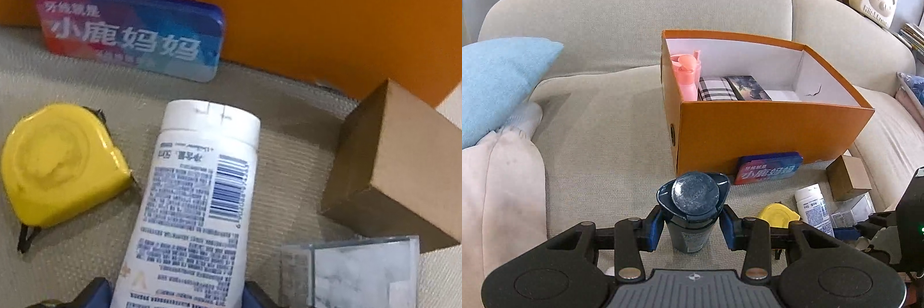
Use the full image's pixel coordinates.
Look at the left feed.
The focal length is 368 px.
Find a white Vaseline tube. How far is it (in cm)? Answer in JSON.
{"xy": [192, 225], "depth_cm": 14.9}
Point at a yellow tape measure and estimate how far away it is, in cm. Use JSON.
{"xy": [62, 166], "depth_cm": 15.6}
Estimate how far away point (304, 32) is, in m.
0.156
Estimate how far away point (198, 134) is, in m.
0.156
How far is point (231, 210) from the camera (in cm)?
15.1
